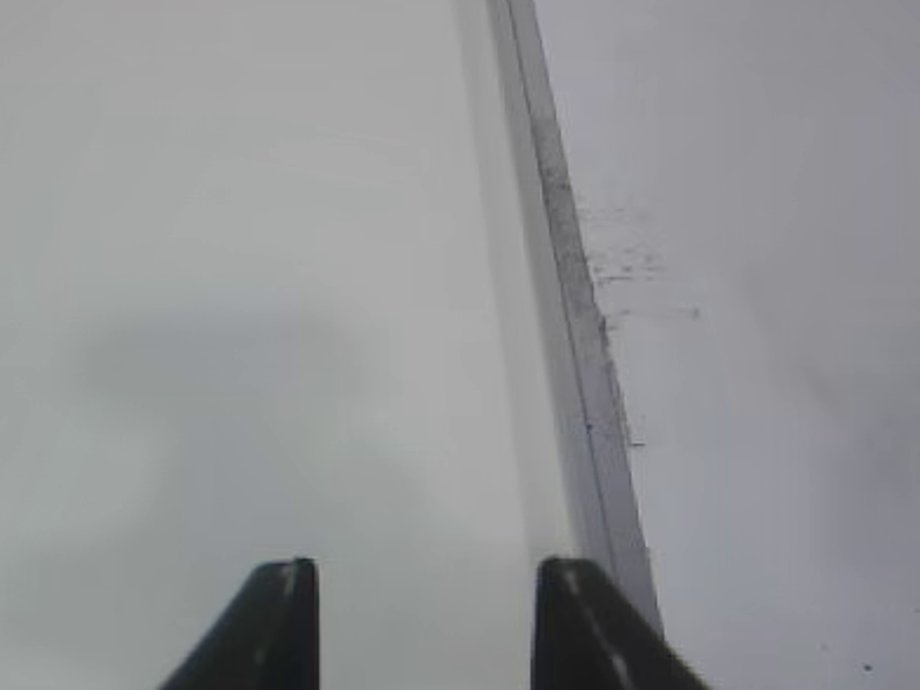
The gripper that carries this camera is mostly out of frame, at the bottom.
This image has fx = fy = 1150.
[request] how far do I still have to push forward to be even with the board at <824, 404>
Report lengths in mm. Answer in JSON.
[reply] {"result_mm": 234}
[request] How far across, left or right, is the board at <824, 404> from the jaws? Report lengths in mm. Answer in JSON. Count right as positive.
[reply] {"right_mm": 128}
